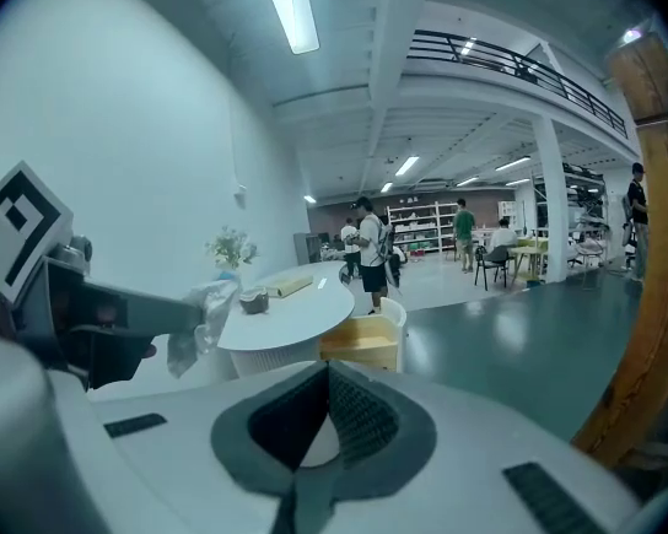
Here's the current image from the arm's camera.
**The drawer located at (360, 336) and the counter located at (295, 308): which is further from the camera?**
the drawer

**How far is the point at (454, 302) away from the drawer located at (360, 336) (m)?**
~2.357 m

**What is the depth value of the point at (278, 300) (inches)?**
~26.9 in

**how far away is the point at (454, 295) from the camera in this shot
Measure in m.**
~2.655 m

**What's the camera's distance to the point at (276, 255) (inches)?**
~58.9 in

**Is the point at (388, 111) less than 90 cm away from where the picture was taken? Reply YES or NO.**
NO

